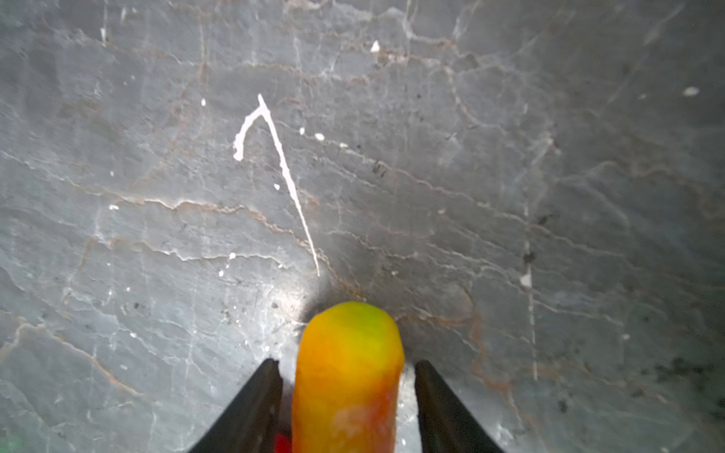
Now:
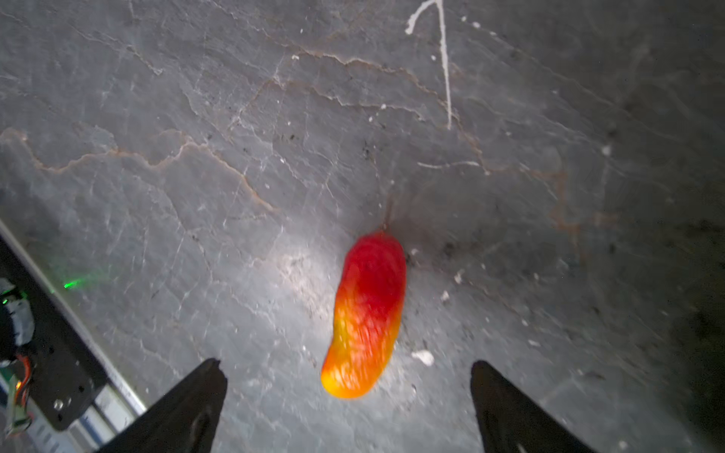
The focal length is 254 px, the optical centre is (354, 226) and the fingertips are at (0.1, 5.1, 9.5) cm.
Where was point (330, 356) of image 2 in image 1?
out of view
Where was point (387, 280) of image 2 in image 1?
out of view
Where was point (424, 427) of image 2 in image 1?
out of view
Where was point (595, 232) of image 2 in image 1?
[535, 387]
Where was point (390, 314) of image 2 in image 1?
out of view
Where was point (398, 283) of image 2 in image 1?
out of view
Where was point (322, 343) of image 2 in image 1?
out of view
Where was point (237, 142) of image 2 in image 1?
[76, 318]
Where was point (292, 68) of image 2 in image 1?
[114, 221]
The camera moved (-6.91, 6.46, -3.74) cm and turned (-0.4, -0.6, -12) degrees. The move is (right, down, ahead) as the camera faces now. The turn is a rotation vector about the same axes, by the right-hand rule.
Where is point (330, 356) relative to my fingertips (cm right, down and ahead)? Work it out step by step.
Match in image 1: out of view, so can't triangulate
Depth by eye: about 13.1 cm
Right of the camera: about -1.2 cm
Down from the camera: about 6.2 cm
From the fingertips = (right, down, depth) - fingertips = (-1.2, 6.2, 13.1) - (0.1, 5.1, 9.5) = (-1.3, 1.1, 3.6) cm
If I closed now, would that point be between the fingertips? no
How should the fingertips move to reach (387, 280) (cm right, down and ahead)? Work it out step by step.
Match in image 1: out of view, so can't triangulate
Depth by eye: about 12.1 cm
Right of the camera: about 1.6 cm
Down from the camera: about 2.4 cm
From the fingertips = (right, down, depth) - fingertips = (1.6, 2.4, 12.1) - (0.1, 5.1, 9.5) = (1.5, -2.7, 2.6) cm
If I closed now, would that point be between the fingertips? no
